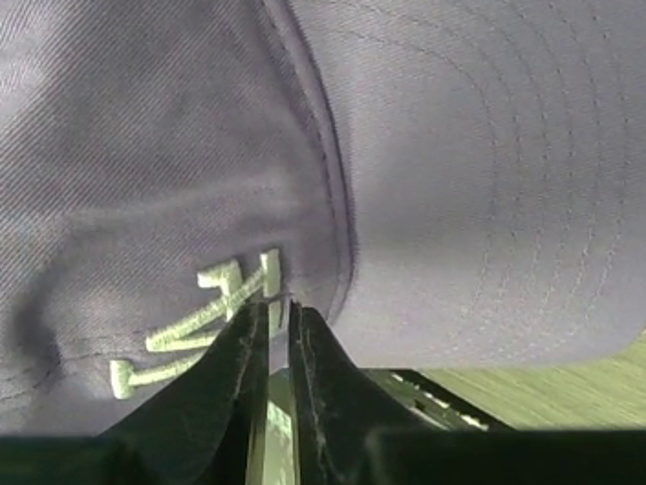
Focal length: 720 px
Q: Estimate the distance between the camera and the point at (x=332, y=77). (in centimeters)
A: 13.7
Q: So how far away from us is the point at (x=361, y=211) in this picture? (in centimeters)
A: 15.0
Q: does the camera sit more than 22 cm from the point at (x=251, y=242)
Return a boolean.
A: false
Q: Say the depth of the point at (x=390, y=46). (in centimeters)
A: 13.2
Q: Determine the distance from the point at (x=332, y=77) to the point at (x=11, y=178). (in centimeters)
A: 6.3
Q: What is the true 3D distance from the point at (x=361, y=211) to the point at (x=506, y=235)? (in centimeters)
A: 2.9
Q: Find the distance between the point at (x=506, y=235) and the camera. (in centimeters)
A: 14.6
